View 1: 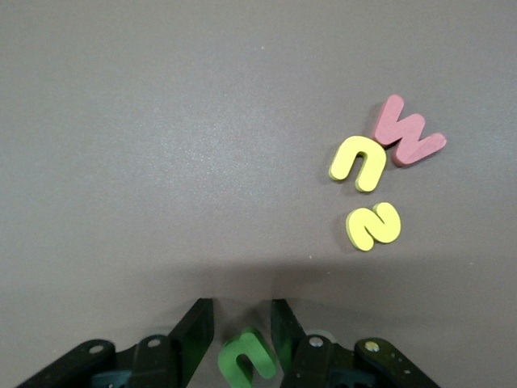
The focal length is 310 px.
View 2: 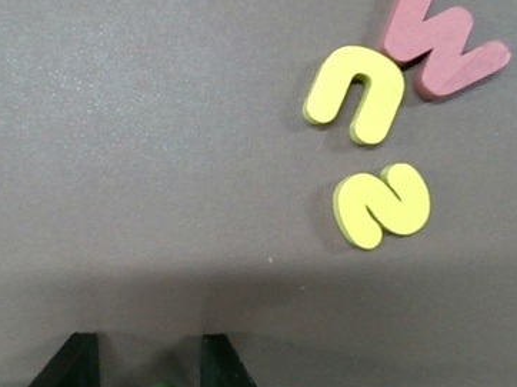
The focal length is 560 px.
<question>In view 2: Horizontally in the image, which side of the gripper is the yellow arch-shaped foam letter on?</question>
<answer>Right.</answer>
